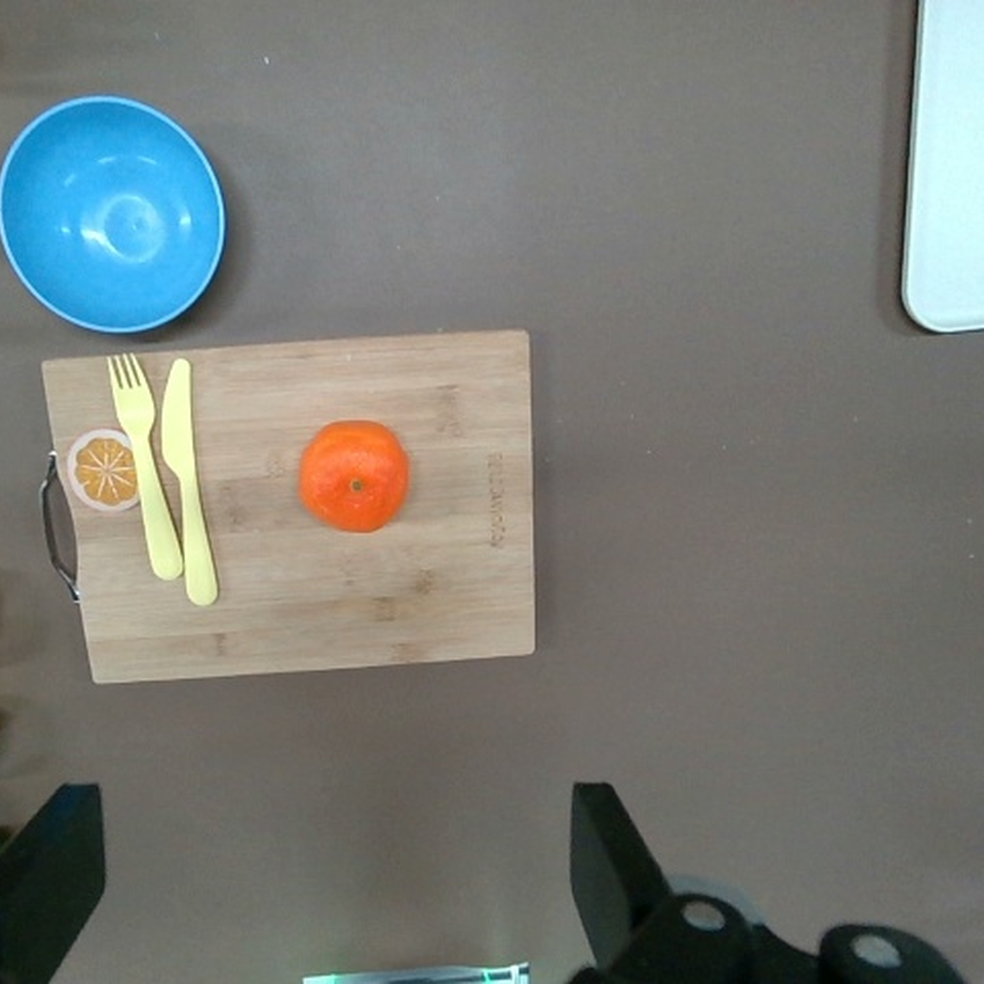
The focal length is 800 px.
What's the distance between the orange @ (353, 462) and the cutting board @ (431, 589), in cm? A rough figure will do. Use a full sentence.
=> The orange @ (353, 462) and the cutting board @ (431, 589) are 13 centimetres apart.
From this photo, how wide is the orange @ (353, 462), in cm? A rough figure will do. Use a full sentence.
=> Width-wise, the orange @ (353, 462) comes in at 7 centimetres.
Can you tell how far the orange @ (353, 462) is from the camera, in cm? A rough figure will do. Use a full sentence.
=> From the viewpoint of this photo, the orange @ (353, 462) is 50 centimetres away.
